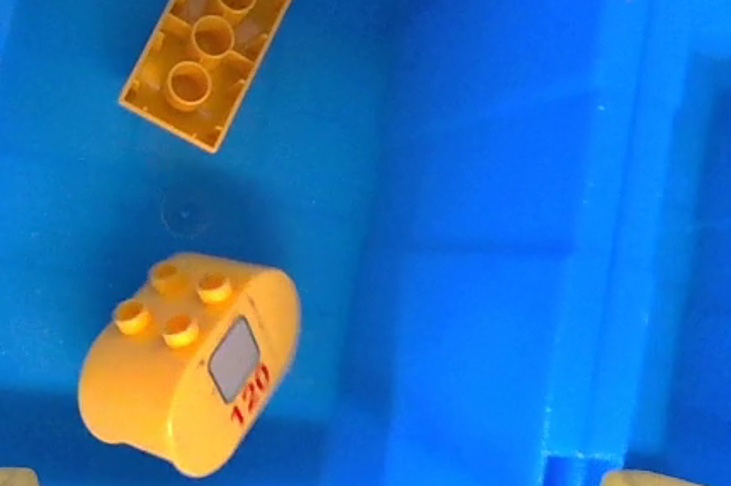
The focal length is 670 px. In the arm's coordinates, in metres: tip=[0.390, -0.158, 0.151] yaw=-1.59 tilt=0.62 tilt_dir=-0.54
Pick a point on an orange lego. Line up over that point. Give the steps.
Orange lego: at (191, 79)
Spot straight below the gripper: (216, 376)
Error right in the image ≈ -0.003 m
Error up in the image ≈ 0.085 m
Image right, in the arm's axes = (cos(yaw), sin(yaw)) = (cos(-1.59), sin(-1.59)) = (-0.019, -1.000)
Image up, in the arm's axes = (-sin(yaw), cos(yaw)) = (1.000, -0.019)
Move = error right · image right + error up · image up = -0.003 · (-0.019, -1.000) + 0.085 · (1.000, -0.019) = (0.085, 0.001) m
Goal = tip + move = (0.390, -0.158) + (0.085, 0.001) = (0.475, -0.157) m
Distance to move = √(0.085² + 0.001²) = 0.085 m
Lined up already (within 0.02 m)? 0.085 ≥ 0.02, so no
